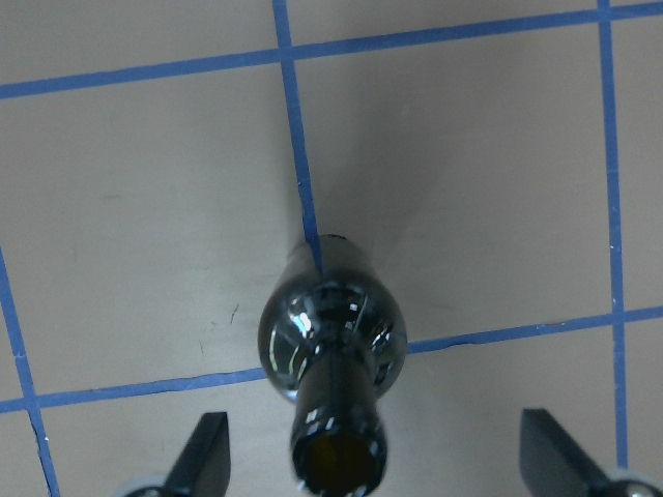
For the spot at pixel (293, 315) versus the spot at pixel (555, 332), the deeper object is the spot at pixel (555, 332).
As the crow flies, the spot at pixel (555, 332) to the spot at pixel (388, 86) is 0.24 m.
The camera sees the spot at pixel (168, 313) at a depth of 0.38 m.
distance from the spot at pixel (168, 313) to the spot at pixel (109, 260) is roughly 0.06 m
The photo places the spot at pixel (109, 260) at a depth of 0.37 m.
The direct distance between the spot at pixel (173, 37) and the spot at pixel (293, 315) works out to 0.24 m.
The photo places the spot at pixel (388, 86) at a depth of 0.36 m.
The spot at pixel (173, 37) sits 0.35 m from the camera.
